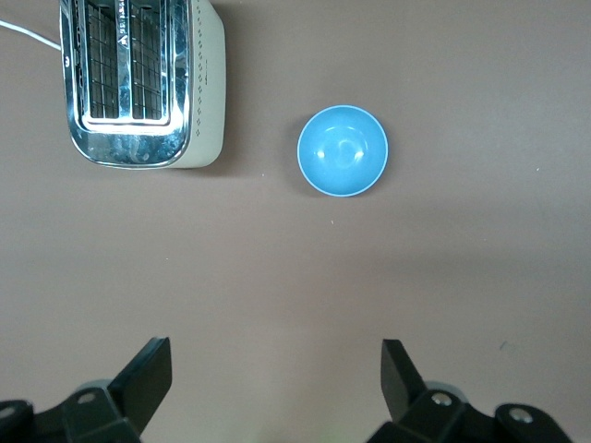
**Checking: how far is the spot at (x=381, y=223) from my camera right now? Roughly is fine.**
60 cm

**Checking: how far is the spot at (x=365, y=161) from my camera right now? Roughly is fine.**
56 cm

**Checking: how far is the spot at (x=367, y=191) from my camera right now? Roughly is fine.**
59 cm

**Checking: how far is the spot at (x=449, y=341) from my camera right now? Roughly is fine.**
62 cm

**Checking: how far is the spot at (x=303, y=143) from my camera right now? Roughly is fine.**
56 cm

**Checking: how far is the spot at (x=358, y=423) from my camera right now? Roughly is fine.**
66 cm

